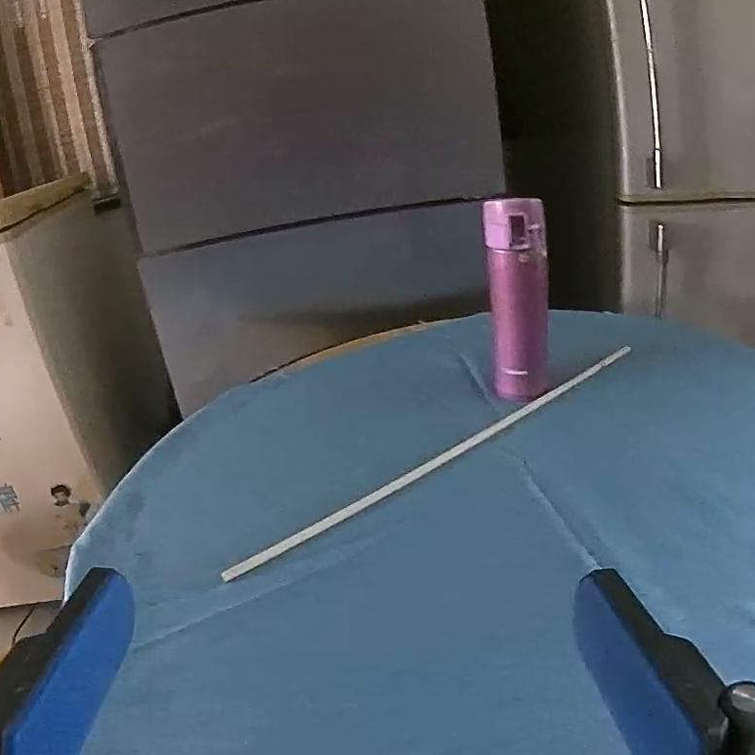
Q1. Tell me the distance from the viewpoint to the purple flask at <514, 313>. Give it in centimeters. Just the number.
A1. 60.0

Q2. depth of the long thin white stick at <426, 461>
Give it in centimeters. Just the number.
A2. 57.1

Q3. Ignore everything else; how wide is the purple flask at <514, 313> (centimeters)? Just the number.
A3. 6.2

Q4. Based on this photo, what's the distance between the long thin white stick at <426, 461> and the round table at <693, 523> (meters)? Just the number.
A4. 0.256

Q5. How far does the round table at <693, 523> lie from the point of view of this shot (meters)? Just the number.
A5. 0.433

